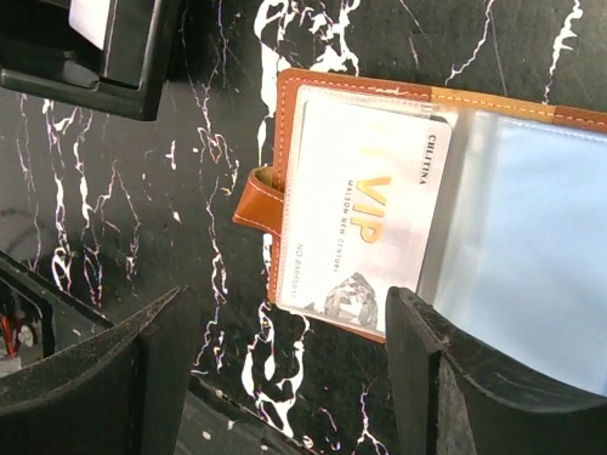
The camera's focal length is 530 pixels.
Operator: In this picture, how far from the camera is point (204, 409) in mm?
Robot: 325
Operator: Measure point (204, 409) to point (307, 87), straight line. In mm, please.
Robot: 218
Operator: Checking: how far is point (304, 387) from my camera right now in mm?
Robot: 264
